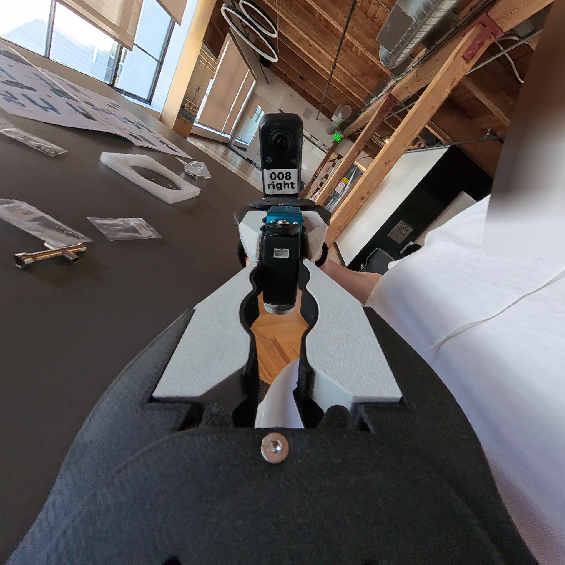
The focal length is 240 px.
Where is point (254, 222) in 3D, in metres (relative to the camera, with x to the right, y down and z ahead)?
(-0.023, -0.050, 0.199)

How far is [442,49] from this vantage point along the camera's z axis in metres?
2.469

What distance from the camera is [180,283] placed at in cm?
25.1

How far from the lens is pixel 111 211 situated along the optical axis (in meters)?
0.279

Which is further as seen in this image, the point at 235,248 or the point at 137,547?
the point at 235,248

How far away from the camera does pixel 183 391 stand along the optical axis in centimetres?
6.5

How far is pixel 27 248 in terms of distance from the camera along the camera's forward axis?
0.182 meters

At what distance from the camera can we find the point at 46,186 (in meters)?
0.249

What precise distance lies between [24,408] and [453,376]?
27.7 cm

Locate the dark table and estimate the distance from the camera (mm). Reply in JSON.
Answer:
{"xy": [107, 305], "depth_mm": 184}

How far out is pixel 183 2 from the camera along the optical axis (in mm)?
4475

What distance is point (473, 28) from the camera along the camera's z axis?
2006 mm

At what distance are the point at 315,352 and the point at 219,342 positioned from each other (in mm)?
32

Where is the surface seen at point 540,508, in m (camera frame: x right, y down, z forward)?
(0.131, 0.115, 0.121)

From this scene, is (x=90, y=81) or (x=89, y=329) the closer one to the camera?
(x=89, y=329)

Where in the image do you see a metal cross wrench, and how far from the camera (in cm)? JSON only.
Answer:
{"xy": [48, 255], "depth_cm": 18.0}

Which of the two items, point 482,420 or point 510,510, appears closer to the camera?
point 510,510

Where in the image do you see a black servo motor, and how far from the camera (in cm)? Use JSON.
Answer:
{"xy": [279, 275], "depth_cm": 13.4}

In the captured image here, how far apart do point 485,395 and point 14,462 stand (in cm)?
26.7

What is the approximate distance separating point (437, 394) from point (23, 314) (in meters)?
0.220
